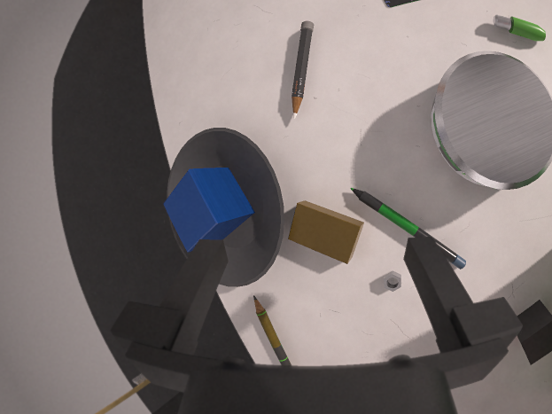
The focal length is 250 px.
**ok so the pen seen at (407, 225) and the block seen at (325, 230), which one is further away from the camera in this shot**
Given the pen seen at (407, 225) and the block seen at (325, 230), the farther one from the lens is the block.

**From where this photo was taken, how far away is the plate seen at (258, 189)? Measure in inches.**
The distance between the lens and the plate seen at (258, 189) is 8.4in.

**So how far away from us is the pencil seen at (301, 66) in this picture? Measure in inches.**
The depth of the pencil seen at (301, 66) is 6.8in.

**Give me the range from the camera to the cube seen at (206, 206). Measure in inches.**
The image puts the cube seen at (206, 206) at a depth of 7.1in.

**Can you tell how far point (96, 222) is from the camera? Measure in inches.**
The depth at point (96, 222) is 82.1in.

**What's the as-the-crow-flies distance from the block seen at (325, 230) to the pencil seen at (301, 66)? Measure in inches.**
A straight line from the block seen at (325, 230) to the pencil seen at (301, 66) would be 5.0in long.

